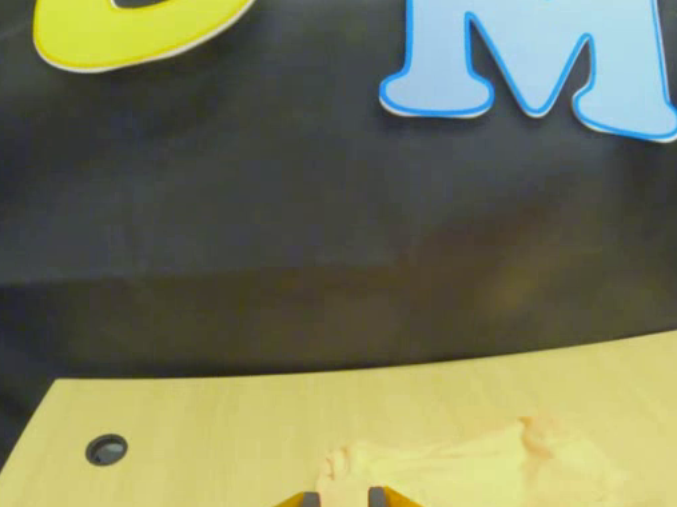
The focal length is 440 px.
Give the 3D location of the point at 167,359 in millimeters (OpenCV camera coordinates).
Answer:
(-247, 167, 560)

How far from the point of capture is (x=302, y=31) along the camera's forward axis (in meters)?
0.446

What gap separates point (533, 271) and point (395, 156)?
0.853ft

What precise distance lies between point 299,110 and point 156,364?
440 mm

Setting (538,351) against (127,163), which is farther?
(538,351)

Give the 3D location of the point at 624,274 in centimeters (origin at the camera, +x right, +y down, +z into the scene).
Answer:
(44.7, 2.1, 56.2)

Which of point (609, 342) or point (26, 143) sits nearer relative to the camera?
point (26, 143)

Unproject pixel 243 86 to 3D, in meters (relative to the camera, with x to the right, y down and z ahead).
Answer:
(-0.110, -0.227, 0.460)

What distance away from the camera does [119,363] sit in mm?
555

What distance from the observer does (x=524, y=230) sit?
521 millimetres

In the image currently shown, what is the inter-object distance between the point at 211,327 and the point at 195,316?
0.028m

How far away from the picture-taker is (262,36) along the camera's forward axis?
17.47 inches

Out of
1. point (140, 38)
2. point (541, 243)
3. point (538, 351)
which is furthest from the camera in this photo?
point (538, 351)

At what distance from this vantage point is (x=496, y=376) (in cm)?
58.1

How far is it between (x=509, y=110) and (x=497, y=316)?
32.2cm

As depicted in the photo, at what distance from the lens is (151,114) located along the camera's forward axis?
0.456 m

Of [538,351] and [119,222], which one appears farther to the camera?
[538,351]

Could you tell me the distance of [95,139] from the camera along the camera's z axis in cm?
45.6

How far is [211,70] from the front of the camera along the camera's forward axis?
450 millimetres

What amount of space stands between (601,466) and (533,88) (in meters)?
0.529

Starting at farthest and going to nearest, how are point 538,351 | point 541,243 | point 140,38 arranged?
point 538,351 → point 541,243 → point 140,38

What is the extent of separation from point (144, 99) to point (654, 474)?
0.814m

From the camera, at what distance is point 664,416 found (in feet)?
1.467
